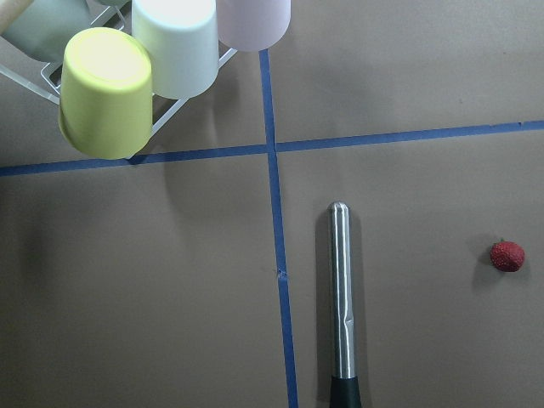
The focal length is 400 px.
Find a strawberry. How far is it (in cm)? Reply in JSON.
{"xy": [507, 254], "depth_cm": 38.2}
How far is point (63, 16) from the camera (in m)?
0.32
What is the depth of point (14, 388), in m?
0.41
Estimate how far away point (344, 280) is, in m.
0.39
